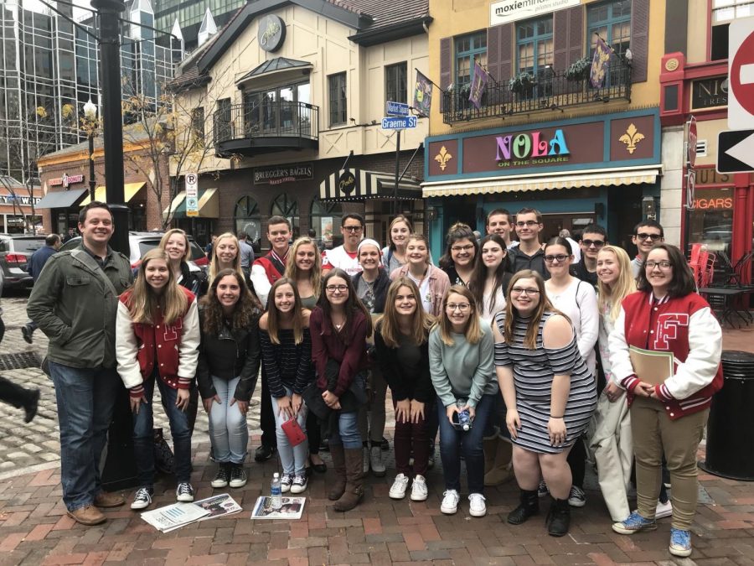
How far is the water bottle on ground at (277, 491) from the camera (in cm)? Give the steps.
Opposite edges: (276, 472), (276, 510)
True span ≈ 26.6 cm
Span in pixels = 510 - 472 = 38 px
Focal length ≈ 570 px
Depth = focal length * true span / span in pixels = 570 * 26.6 / 38 = 399.0 cm
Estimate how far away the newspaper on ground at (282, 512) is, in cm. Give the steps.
Opposite edges: (253, 507), (303, 507)
True span ≈ 33.7 cm
Span in pixels = 303 - 253 = 50 px
Depth = focal length * true span / span in pixels = 570 * 33.7 / 50 = 384.2 cm
